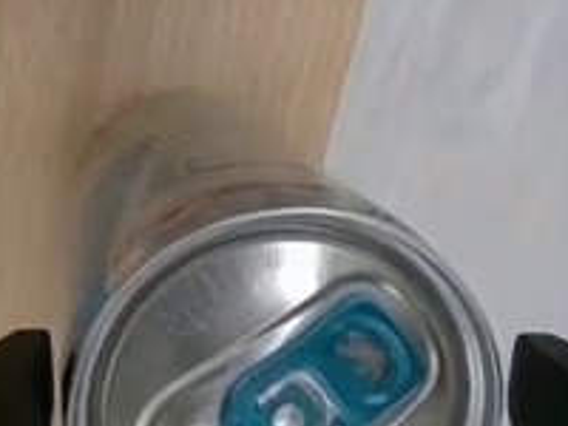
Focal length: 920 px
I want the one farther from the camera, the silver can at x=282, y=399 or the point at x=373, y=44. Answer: the point at x=373, y=44
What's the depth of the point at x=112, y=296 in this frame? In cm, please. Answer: 10 centimeters
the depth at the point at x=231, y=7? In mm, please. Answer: 229 millimeters
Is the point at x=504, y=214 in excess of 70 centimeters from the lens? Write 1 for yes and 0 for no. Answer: 0
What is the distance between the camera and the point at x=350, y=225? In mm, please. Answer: 106 millimeters
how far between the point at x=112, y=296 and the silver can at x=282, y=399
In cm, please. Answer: 2 centimeters
